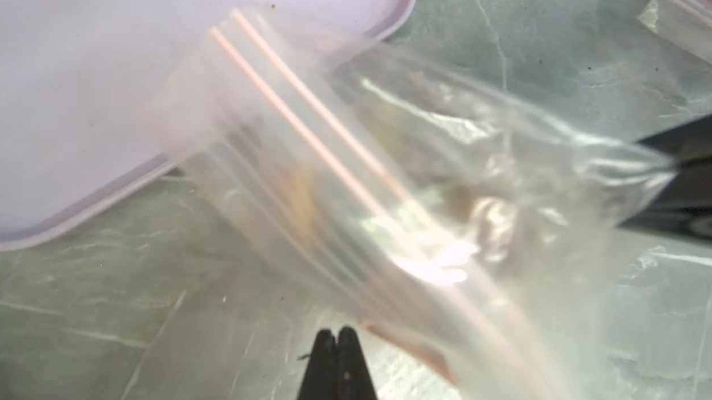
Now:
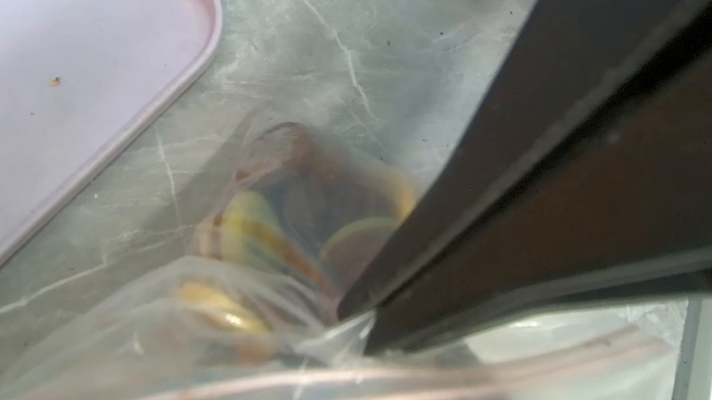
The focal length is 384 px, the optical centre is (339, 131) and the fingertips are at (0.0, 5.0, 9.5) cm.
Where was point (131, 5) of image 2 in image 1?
out of view
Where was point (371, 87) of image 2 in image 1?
[517, 96]
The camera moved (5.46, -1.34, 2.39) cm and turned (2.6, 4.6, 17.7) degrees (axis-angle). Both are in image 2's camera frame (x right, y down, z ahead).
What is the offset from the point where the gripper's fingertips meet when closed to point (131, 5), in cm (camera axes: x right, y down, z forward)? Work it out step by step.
Match in image 1: out of view, so can't triangulate
Depth by eye ≈ 17.6 cm
Right of the camera ≈ -9.5 cm
Down from the camera ≈ -5.4 cm
From the fingertips = (right, down, depth) - fingertips = (-9.5, -5.4, 17.6) - (0.0, 5.0, 9.5) = (-9.5, -10.4, 8.1) cm
If I closed now, would that point be between the fingertips? no
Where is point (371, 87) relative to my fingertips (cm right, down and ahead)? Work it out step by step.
Match in image 1: (517, 96)
Lens distortion: small
With the camera's turn undone = (517, 96) rotated by (-2.6, -4.6, -17.7) degrees = (465, 68)
Parallax in x = 465 - 371 = 94 px
Pixels from centre = 465 - 339 = 126 px
Depth = (focal length · move right - pixels from centre · move ahead) / parallax = (384 · 5.46 - 126 · 2.39) / 94 = (2096.64 - 301.14) / 94 = 1795.5 / 94 = 19.1 cm
Right of the camera = (x - centre x) · depth / focal length = (371 - 339) · 19.1 / 384 = 1.6 cm
Down from the camera = (y - centre y) · depth / focal length = (87 - 131) · 19.1 / 384 = -2.2 cm
From the fingertips = (right, down, depth) - fingertips = (1.6, -2.2, 19.1) - (0.0, 5.0, 9.5) = (1.6, -7.2, 9.6) cm
If I closed now, would that point be between the fingertips? no
